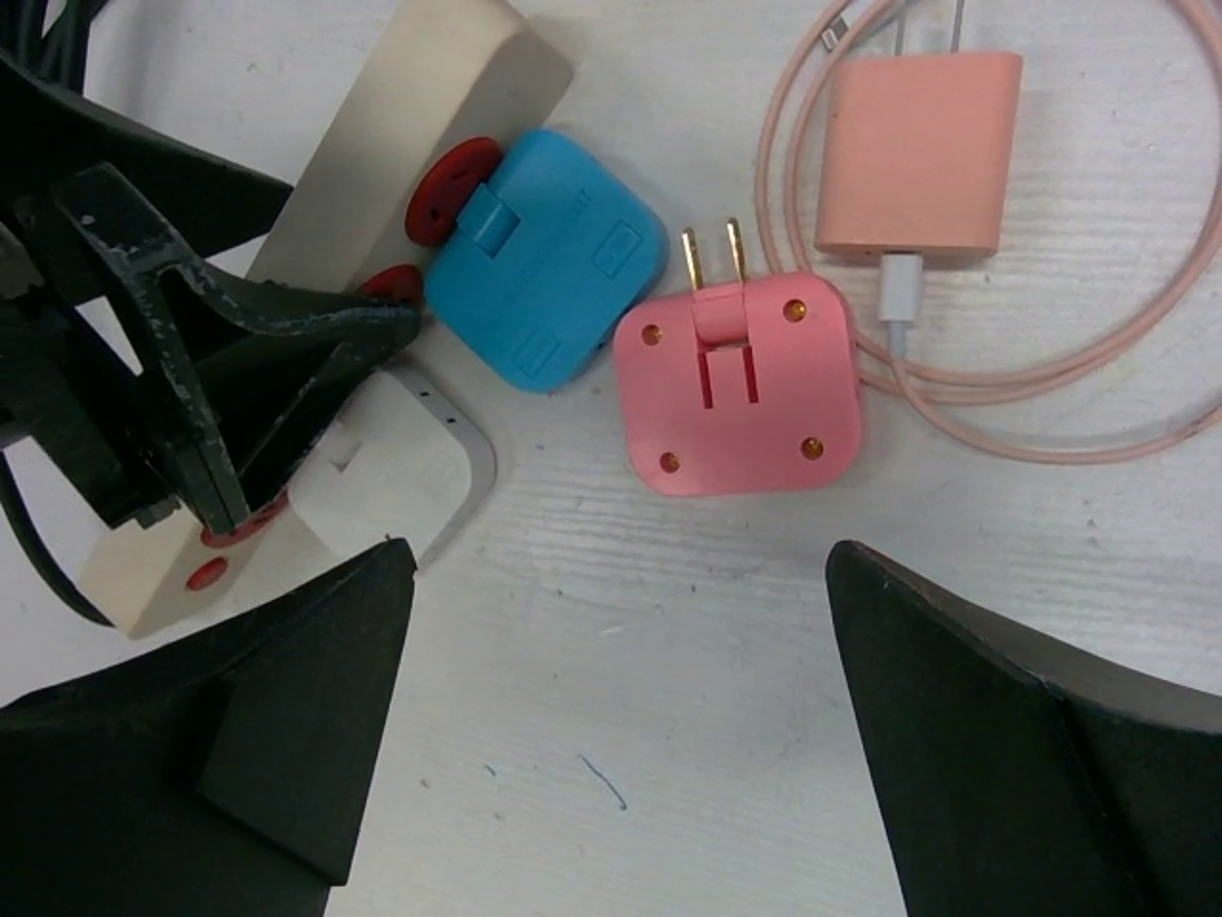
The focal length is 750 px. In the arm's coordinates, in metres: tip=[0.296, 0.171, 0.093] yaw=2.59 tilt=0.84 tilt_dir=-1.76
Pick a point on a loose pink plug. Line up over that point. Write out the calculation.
Loose pink plug: at (741, 383)
Spot straight below the gripper: (725, 503)
Error right in the image ~ 0.009 m
Error up in the image ~ 0.036 m
Image right, in the arm's axes = (cos(yaw), sin(yaw)) = (cos(2.59), sin(2.59)) = (-0.852, 0.524)
Image up, in the arm's axes = (-sin(yaw), cos(yaw)) = (-0.524, -0.852)
Move = error right * image right + error up * image up = 0.009 * (-0.852, 0.524) + 0.036 * (-0.524, -0.852) = (-0.027, -0.026) m
Goal = tip + move = (0.296, 0.171) + (-0.027, -0.026) = (0.269, 0.145) m
Distance to move = sqrt((-0.027)**2 + (-0.026)**2) = 0.037 m
Lined up before moving (within 0.02 m)? 0.037 >= 0.02, so no
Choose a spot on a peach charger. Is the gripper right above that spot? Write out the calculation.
Peach charger: at (917, 153)
Spot straight below the gripper: (725, 503)
Error right in the image ~ 0.052 m
Error up in the image ~ 0.087 m
Image right, in the arm's axes = (cos(yaw), sin(yaw)) = (cos(2.59), sin(2.59)) = (-0.852, 0.524)
Image up, in the arm's axes = (-sin(yaw), cos(yaw)) = (-0.524, -0.852)
Move = error right * image right + error up * image up = 0.052 * (-0.852, 0.524) + 0.087 * (-0.524, -0.852) = (-0.090, -0.047) m
Goal = tip + move = (0.296, 0.171) + (-0.090, -0.047) = (0.206, 0.124) m
Distance to move = sqrt((-0.090)**2 + (-0.047)**2) = 0.102 m
Lined up (within 0.02 m)? 0.102 >= 0.02, so no
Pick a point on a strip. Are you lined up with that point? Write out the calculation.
Strip: at (430, 115)
Spot straight below the gripper: (725, 503)
Error right in the image ~ -0.064 m
Error up in the image ~ 0.104 m
Image right, in the arm's axes = (cos(yaw), sin(yaw)) = (cos(2.59), sin(2.59)) = (-0.852, 0.524)
Image up, in the arm's axes = (-sin(yaw), cos(yaw)) = (-0.524, -0.852)
Move = error right * image right + error up * image up = -0.064 * (-0.852, 0.524) + 0.104 * (-0.524, -0.852) = (0.000, -0.122) m
Goal = tip + move = (0.296, 0.171) + (0.000, -0.122) = (0.296, 0.049) m
Distance to move = sqrt(0.000**2 + (-0.122)**2) = 0.122 m
Lined up (within 0.02 m)? 0.122 >= 0.02, so no
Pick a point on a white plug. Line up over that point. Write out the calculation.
White plug: at (390, 469)
Spot straight below the gripper: (725, 503)
Error right in the image ~ -0.108 m
Error up in the image ~ 0.008 m
Image right, in the arm's axes = (cos(yaw), sin(yaw)) = (cos(2.59), sin(2.59)) = (-0.852, 0.524)
Image up, in the arm's axes = (-sin(yaw), cos(yaw)) = (-0.524, -0.852)
Move = error right * image right + error up * image up = -0.108 * (-0.852, 0.524) + 0.008 * (-0.524, -0.852) = (0.088, -0.063) m
Goal = tip + move = (0.296, 0.171) + (0.088, -0.063) = (0.384, 0.108) m
Distance to move = sqrt(0.088**2 + (-0.063)**2) = 0.108 m
Lined up before moving (within 0.02 m)? 0.108 >= 0.02, so no
